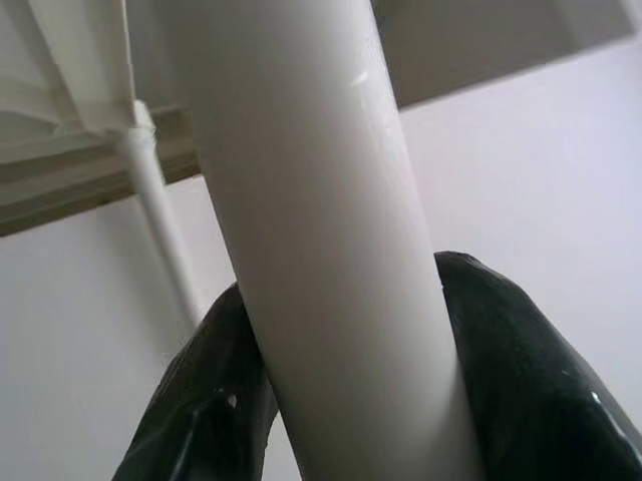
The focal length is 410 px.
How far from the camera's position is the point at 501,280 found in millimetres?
69

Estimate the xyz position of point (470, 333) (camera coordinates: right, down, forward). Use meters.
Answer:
(0.024, 0.016, 0.064)

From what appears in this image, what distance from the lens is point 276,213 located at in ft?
0.21

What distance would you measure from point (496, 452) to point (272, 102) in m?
0.06

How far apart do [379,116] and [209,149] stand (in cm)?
2.8

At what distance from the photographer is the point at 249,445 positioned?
5.9cm

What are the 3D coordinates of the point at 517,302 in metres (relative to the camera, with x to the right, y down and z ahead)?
(0.032, 0.011, 0.065)

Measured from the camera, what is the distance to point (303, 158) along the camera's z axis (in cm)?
6.0

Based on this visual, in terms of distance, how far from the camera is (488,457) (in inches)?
2.56

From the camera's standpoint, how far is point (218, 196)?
6.7 centimetres

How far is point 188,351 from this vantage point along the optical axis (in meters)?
0.06

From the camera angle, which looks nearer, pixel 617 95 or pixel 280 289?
pixel 280 289

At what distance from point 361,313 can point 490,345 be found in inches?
0.81

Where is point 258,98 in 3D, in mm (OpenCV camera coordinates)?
(-9, -20, 59)

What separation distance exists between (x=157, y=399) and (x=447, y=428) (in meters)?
0.05

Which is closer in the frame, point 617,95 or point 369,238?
point 369,238

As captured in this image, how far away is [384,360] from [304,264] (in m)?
0.02

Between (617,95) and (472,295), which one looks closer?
(472,295)

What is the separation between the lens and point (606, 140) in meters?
0.83

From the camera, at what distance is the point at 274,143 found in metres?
0.06
